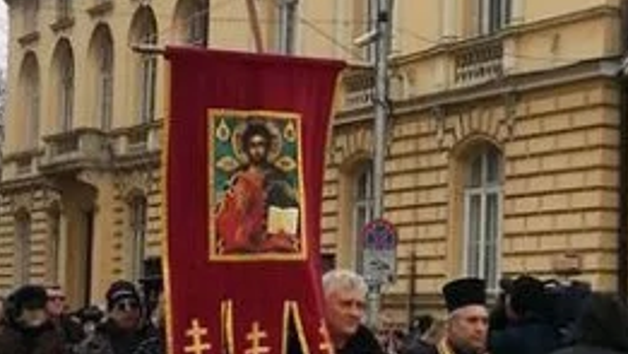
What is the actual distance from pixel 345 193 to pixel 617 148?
363 inches

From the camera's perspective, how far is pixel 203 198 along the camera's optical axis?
8607 mm

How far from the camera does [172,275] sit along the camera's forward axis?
852 centimetres

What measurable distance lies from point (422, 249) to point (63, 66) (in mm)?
23053

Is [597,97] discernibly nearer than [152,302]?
No

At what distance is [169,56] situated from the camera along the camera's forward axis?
8466 millimetres

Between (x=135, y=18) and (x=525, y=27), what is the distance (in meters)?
19.6

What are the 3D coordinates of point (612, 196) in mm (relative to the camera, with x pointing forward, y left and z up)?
(26352, -4365, -282)

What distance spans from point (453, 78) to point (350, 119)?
4.07 meters

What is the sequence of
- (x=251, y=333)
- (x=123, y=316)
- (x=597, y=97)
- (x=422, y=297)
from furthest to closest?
(x=422, y=297)
(x=597, y=97)
(x=123, y=316)
(x=251, y=333)

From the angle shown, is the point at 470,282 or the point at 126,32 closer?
the point at 470,282

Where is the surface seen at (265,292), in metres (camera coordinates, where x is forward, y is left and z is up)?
(8.54, 0.23, -0.55)

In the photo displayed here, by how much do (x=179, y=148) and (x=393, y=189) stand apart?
23941 millimetres

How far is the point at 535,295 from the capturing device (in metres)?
11.3

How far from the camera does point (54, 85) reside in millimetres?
52015

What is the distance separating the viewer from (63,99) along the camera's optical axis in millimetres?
51801

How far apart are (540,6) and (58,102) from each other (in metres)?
26.3

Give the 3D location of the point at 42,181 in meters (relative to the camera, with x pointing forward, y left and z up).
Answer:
(51.50, 7.83, -0.14)

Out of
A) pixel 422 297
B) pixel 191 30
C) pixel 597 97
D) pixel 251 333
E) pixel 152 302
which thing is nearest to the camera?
pixel 251 333

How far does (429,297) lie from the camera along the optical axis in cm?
3092

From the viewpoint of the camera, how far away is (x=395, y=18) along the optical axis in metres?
32.6

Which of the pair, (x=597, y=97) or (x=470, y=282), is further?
(x=597, y=97)

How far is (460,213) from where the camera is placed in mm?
30529
